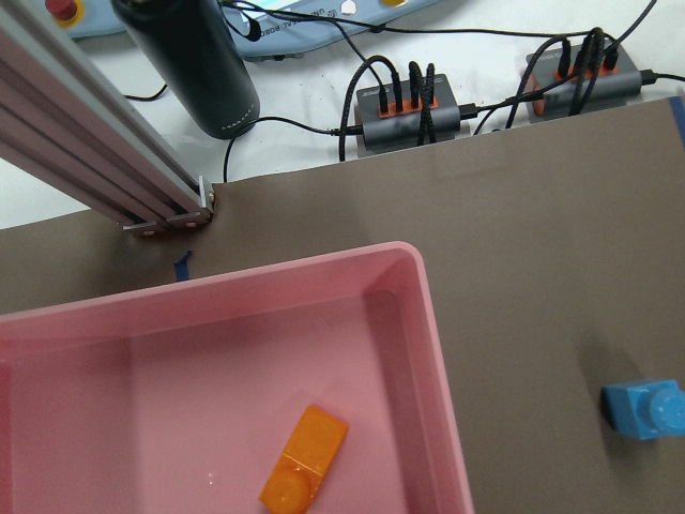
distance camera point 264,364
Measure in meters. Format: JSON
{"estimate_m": 0.365}
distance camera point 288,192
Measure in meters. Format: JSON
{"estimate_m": 0.395}
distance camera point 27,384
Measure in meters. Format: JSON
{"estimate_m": 0.375}
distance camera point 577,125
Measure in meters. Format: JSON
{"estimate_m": 0.390}
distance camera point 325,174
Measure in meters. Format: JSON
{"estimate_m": 0.397}
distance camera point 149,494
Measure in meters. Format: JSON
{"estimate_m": 0.350}
